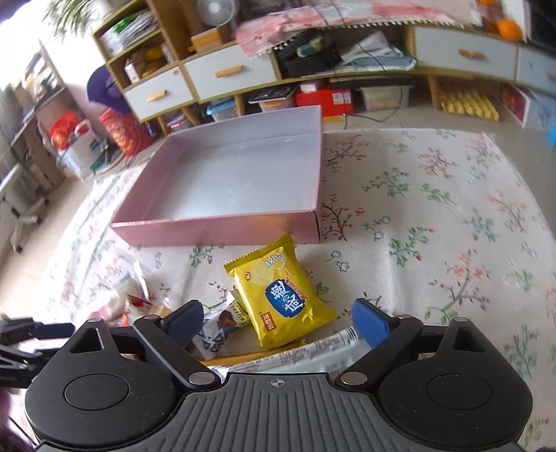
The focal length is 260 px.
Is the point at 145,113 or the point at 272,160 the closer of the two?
the point at 272,160

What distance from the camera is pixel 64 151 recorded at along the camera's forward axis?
123.3cm

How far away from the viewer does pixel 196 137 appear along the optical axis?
37.2cm

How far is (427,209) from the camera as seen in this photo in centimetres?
23.0

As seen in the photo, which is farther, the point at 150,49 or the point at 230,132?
the point at 150,49

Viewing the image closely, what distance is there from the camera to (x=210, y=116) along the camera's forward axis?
117.8 cm

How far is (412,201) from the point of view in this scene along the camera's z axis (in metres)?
0.240

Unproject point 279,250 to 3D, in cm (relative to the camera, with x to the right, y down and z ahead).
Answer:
(0.1, 0.9, 22.2)

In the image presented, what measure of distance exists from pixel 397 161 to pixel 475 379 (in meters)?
0.283

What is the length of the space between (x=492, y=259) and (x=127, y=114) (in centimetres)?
161.5

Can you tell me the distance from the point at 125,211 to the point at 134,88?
1.082 m

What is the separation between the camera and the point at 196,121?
3.765ft

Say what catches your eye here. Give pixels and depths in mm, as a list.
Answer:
- pink box (222, 229): 241 mm
- silver packet (309, 354): 153 mm

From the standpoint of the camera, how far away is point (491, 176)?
0.746ft

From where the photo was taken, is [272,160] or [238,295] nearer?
[238,295]

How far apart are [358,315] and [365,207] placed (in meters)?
0.159

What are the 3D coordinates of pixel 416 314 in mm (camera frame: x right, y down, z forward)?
(107, 58, 176)

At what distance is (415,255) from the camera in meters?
0.206
